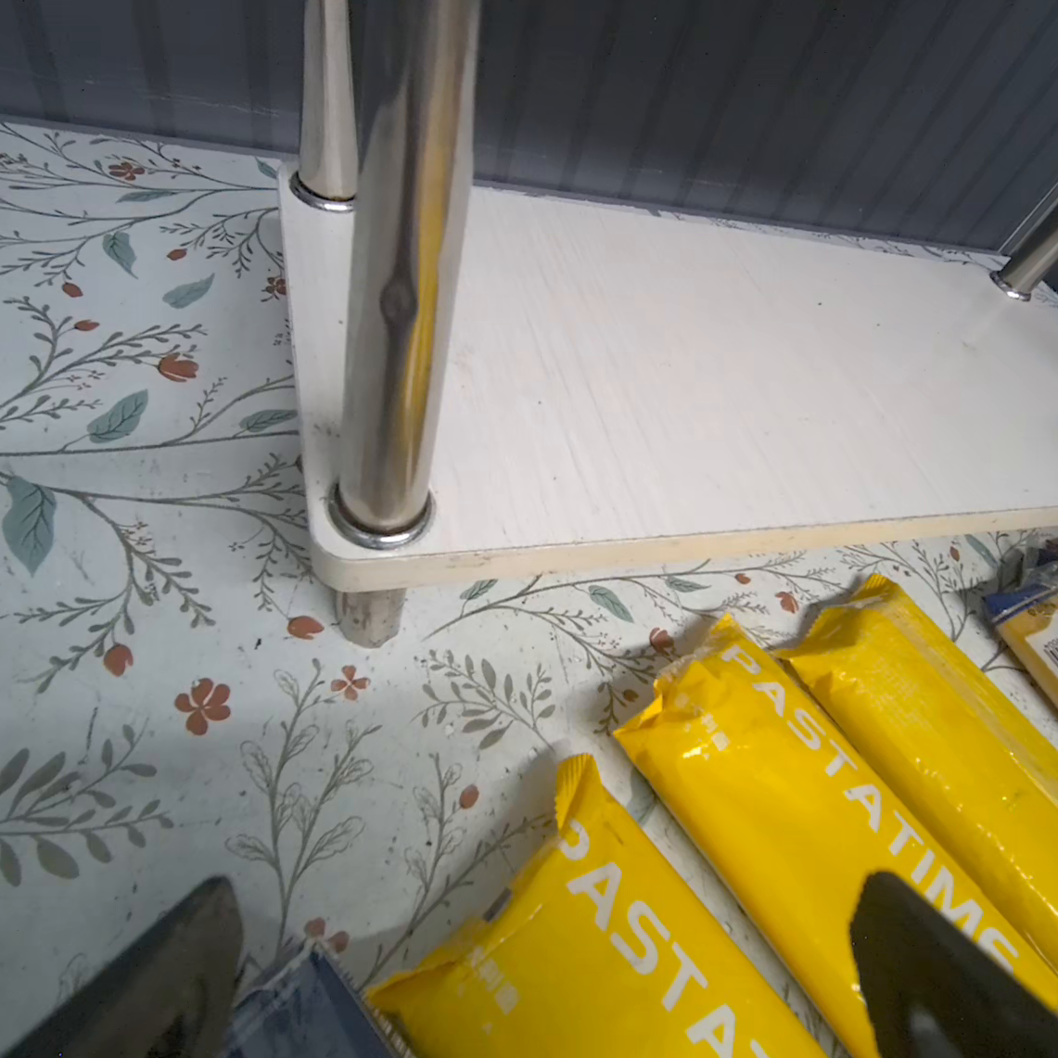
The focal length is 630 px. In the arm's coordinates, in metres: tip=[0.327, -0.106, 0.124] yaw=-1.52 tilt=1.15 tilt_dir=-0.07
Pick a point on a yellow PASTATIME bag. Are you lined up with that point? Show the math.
Yellow PASTATIME bag: at (765, 782)
Going straight down, the gripper lands at: (452, 988)
Offset right in the image ~ 0.101 m
Offset up in the image ~ 0.056 m
Image right, in the arm's axes = (cos(yaw), sin(yaw)) = (cos(-1.52), sin(-1.52)) = (0.051, -0.999)
Image up, in the arm's axes = (-sin(yaw), cos(yaw)) = (0.999, 0.051)
Move = offset right * image right + offset up * image up = 0.101 * (0.051, -0.999) + 0.056 * (0.999, 0.051) = (0.061, -0.098) m
Goal = tip + move = (0.327, -0.106) + (0.061, -0.098) = (0.388, -0.204) m
Distance to move = sqrt(0.061**2 + (-0.098)**2) = 0.115 m
Lined up (within 0.02 m)? 0.115 >= 0.02, so no
